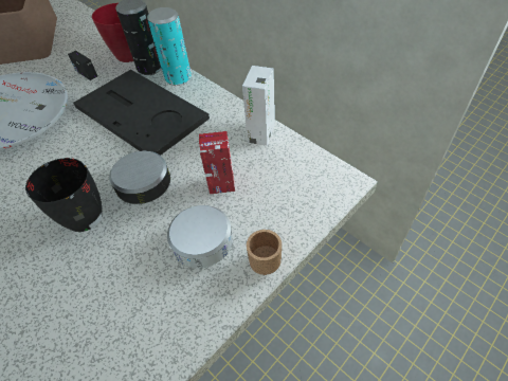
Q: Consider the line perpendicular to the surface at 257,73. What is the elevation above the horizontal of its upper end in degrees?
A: 90°
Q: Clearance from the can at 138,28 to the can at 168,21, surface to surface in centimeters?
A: 1.8 cm
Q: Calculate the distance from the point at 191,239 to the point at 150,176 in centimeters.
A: 13.3 cm
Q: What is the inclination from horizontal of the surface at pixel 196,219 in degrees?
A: 0°
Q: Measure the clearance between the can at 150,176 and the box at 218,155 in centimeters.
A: 5.9 cm
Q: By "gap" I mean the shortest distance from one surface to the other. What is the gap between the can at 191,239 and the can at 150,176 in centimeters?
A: 6.5 cm
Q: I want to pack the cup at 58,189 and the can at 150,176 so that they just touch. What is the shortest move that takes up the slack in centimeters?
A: 2.1 cm
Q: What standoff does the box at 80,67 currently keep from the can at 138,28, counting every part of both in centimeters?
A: 7.6 cm
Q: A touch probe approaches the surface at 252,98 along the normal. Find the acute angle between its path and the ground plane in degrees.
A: 0°
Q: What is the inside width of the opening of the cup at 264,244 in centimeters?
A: 3.8 cm
